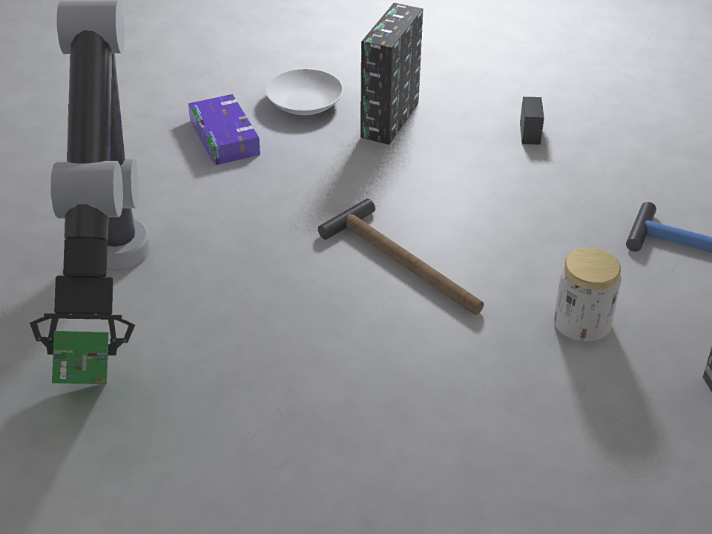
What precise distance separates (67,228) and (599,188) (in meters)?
0.959

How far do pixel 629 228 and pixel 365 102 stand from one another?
20.87 inches

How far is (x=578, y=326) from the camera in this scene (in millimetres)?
1727

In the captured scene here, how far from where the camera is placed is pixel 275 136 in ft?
7.095

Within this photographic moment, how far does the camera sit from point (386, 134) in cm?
213.2

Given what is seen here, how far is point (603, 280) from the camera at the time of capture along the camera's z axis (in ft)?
5.493

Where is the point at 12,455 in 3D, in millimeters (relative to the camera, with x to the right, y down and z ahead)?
(-474, 260, 1578)

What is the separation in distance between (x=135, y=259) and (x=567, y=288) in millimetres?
697

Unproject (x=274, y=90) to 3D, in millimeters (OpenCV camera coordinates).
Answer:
(-160, -348, 2249)

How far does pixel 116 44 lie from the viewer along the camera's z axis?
5.531ft

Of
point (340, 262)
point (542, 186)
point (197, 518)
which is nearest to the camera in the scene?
point (197, 518)

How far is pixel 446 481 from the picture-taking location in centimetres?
154.7

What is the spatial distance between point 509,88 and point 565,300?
0.709 m

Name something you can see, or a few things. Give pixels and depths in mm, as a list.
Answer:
- bowl [304,90]: 2277 mm
- hammer [397,253]: 1872 mm

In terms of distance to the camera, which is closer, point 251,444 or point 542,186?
point 251,444

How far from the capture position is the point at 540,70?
7.700 ft

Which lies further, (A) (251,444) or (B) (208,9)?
(B) (208,9)

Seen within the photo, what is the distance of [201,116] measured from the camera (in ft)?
7.026
